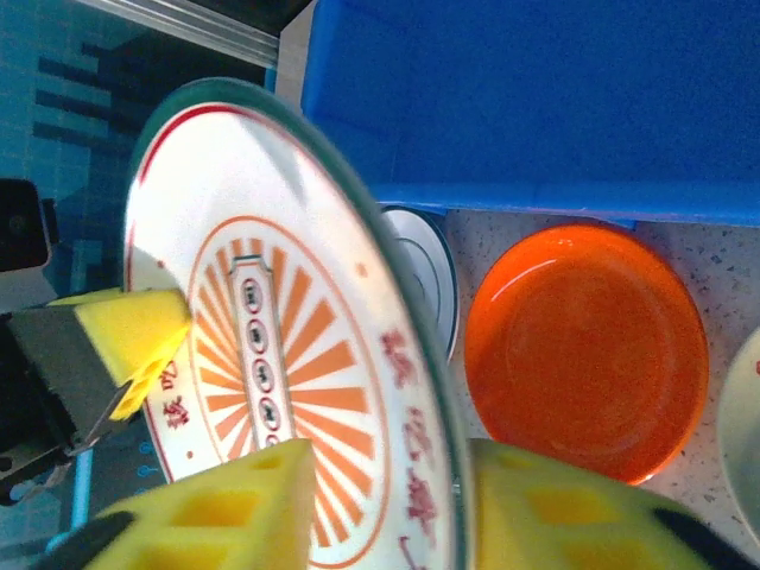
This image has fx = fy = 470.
Q: Which is closer to the tips of the gripper's fingers, the orange plate at 587,344 or the green-rimmed white round plate at 312,344?
[1] the orange plate
[2] the green-rimmed white round plate
A: 2
Q: Out of reach or not: with a 40 centimetres straight-line reach from the fingertips, is the plastic bin at 602,109 out of reach?
[1] No
[2] Yes
A: 1
